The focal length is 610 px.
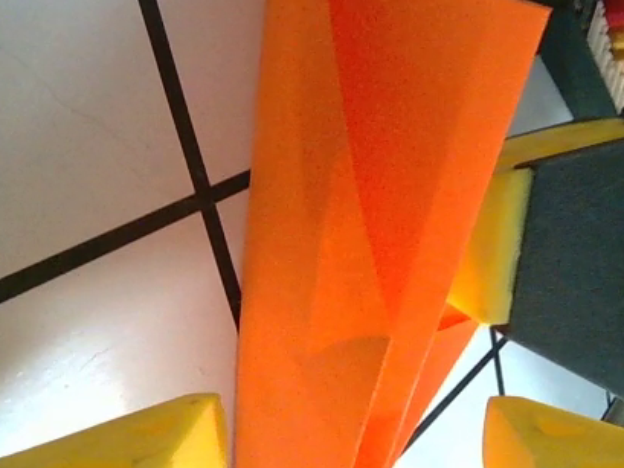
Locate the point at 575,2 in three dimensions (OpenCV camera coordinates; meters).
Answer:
(0.093, -0.082, 0.204)

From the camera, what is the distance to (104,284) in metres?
0.12

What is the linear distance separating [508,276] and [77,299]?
0.274 ft

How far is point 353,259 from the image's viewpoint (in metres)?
0.11

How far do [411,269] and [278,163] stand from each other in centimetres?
3.5

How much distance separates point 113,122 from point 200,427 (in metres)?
0.06

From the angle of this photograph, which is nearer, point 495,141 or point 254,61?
point 495,141

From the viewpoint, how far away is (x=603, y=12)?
0.22 metres

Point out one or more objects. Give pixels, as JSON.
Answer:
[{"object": "little", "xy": [362, 141]}]

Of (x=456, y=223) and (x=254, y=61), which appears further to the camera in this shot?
(x=254, y=61)

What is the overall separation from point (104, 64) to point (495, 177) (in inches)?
3.06

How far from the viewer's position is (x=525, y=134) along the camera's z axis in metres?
0.15

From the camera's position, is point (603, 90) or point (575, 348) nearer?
point (575, 348)

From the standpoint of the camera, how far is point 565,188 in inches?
4.55

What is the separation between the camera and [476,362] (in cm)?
21.8

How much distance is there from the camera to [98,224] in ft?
0.38

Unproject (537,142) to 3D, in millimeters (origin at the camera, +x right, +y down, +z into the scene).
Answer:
(53, -22, 139)

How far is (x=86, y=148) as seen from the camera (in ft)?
0.36
